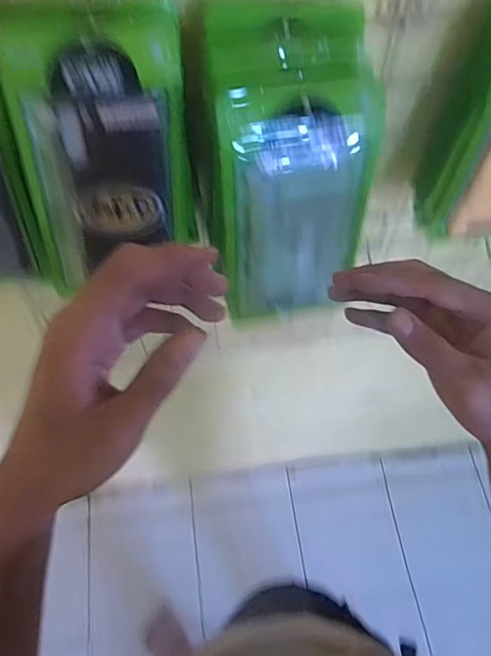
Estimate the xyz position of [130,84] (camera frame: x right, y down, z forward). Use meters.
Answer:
(-0.077, -0.163, 0.351)

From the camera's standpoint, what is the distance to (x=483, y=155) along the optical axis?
0.445 m

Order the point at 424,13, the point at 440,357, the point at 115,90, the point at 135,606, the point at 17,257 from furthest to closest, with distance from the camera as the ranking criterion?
the point at 135,606
the point at 17,257
the point at 424,13
the point at 115,90
the point at 440,357

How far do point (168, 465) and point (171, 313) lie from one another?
128.5 centimetres

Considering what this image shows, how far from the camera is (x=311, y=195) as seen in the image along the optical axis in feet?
1.276

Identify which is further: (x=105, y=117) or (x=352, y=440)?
(x=352, y=440)

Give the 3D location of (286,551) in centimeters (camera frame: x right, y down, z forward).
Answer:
(11.6, 63.1, 147.8)

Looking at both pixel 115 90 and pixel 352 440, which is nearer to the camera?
pixel 115 90

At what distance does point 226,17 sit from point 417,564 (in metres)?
1.508

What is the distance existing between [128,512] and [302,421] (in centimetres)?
57.0

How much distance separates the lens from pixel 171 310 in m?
0.297

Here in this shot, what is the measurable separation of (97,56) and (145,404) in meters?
0.237

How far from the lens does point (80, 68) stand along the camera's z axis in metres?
0.341

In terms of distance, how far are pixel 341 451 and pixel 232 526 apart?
1.311ft

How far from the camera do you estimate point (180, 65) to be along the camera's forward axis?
0.358m

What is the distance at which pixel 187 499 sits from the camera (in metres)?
1.496

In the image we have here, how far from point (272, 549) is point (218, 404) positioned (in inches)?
17.19

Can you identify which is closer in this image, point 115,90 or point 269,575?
point 115,90

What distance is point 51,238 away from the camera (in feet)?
1.372

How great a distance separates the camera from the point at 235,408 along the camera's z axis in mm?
1583

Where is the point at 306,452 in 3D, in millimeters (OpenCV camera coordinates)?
(186, 384, 1609)

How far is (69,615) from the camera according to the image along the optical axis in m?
1.359

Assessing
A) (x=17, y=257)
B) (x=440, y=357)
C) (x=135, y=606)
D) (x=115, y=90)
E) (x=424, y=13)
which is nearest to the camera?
(x=440, y=357)
